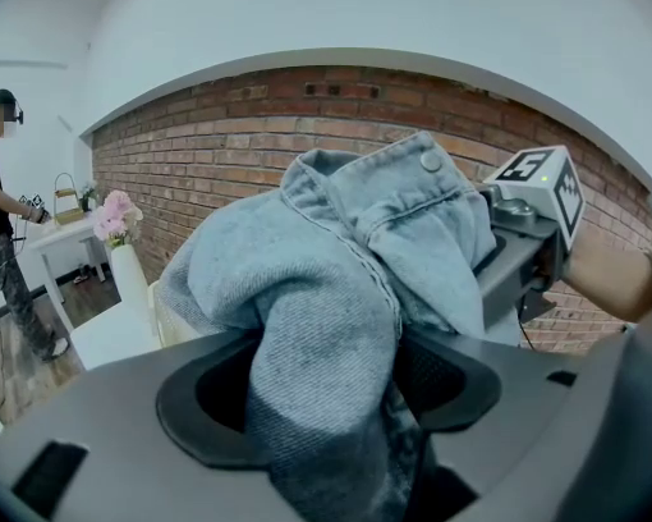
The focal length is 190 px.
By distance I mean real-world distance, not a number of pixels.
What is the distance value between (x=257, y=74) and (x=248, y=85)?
0.048m

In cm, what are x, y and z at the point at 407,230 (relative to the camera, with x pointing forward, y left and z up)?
(8.5, -3.8, 1.4)

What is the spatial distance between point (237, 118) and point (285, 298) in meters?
0.770

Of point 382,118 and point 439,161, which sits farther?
point 382,118

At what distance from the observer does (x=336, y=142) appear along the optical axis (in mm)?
501

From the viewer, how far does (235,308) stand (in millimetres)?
68

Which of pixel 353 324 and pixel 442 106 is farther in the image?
pixel 442 106

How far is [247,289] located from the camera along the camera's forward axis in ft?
0.212

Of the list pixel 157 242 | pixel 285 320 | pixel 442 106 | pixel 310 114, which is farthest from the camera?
pixel 157 242

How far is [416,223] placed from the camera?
0.280ft

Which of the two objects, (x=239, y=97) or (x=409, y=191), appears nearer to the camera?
(x=409, y=191)

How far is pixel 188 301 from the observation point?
0.078m

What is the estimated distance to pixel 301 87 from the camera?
455 mm

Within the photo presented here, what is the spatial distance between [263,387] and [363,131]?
59.3 centimetres

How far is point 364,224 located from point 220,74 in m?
0.783

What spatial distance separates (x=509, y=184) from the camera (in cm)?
12.8

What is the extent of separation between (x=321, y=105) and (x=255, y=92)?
0.258m

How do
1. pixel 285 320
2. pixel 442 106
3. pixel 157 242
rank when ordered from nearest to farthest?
pixel 285 320
pixel 442 106
pixel 157 242

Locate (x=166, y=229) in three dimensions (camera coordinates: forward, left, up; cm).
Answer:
(87.8, 86.9, 14.8)

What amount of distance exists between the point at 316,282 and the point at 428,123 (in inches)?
23.06

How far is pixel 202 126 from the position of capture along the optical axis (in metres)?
0.593

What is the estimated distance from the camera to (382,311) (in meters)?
0.070

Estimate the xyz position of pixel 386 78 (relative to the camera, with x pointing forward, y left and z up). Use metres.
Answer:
(0.384, -0.167, 0.506)
